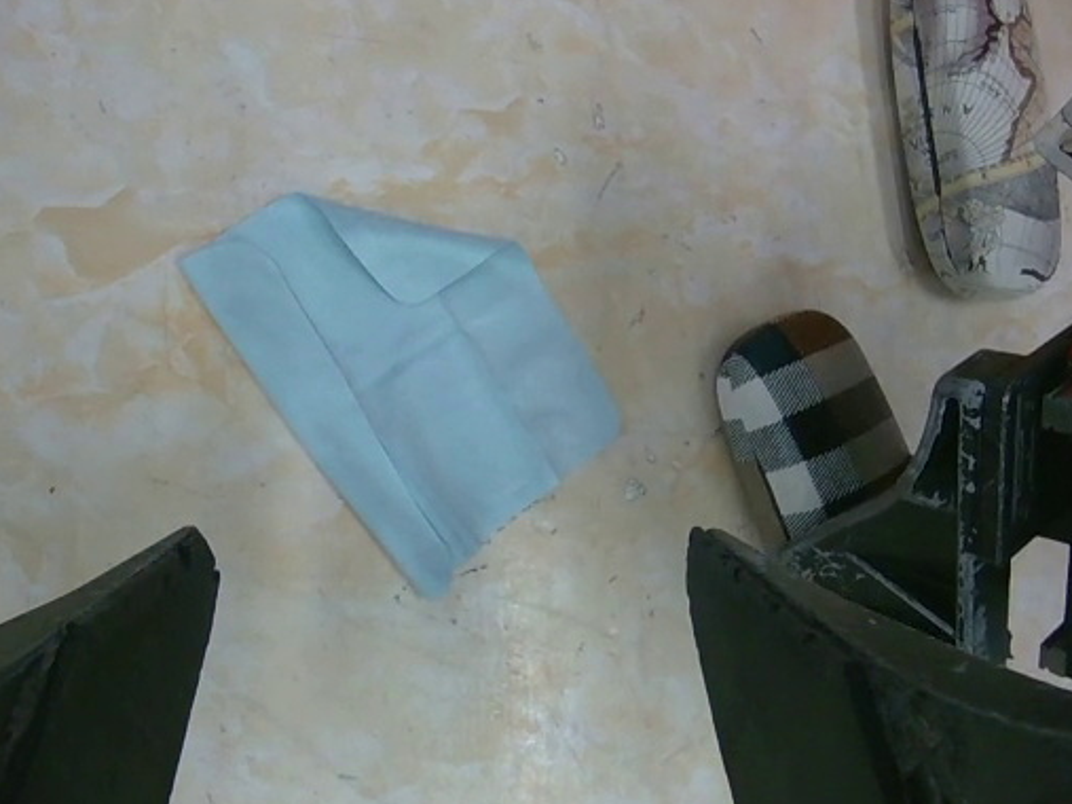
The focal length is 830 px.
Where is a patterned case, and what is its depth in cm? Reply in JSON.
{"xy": [971, 117], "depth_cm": 33.1}
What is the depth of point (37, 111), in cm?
26.3
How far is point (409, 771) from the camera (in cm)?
27.0
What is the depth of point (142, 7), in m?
0.277
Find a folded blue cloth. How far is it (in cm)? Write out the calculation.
Pixel: (404, 381)
Edge pixels: (303, 195), (527, 506)
Size in pixels = √((527 − 303)² + (506 − 195)²) = 383 px
Physical size ≈ 13.2 cm
Distance = focal length × physical size ÷ size in pixels = 830 × 13.2 ÷ 383 = 28.6 cm
